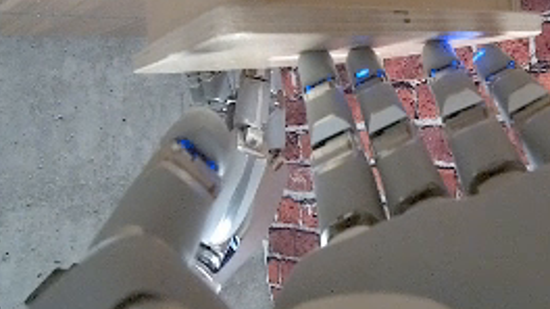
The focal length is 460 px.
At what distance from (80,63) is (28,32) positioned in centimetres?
10.6

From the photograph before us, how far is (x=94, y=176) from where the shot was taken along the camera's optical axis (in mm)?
1035

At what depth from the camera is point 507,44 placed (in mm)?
625

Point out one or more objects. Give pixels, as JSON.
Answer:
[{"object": "lid", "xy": [340, 34]}]

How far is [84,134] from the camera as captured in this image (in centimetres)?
102.0

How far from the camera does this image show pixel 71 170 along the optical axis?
1016 mm

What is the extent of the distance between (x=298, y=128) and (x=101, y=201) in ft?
1.34

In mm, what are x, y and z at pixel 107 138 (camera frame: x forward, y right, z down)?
(1041, -316, -37)

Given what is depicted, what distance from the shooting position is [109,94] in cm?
103.5

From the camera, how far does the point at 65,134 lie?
1.00 m

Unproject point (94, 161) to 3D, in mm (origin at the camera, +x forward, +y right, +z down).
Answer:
(1032, -333, 4)

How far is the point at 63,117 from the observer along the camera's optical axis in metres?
1.00

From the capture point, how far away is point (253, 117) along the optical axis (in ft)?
1.25
